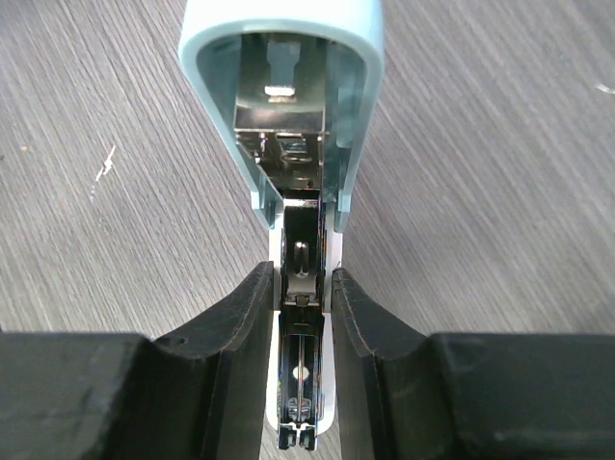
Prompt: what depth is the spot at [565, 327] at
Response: Around 19.0 cm.

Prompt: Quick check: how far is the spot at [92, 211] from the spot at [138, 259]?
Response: About 4.2 cm.

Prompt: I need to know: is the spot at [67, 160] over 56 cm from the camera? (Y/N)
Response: N

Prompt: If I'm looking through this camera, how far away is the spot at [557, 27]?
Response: Looks like 20.6 cm.

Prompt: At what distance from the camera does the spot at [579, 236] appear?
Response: I'd estimate 19.4 cm.

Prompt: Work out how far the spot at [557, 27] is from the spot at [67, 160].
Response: I'd say 29.5 cm.

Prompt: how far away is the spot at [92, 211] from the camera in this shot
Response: It's about 22.4 cm away.

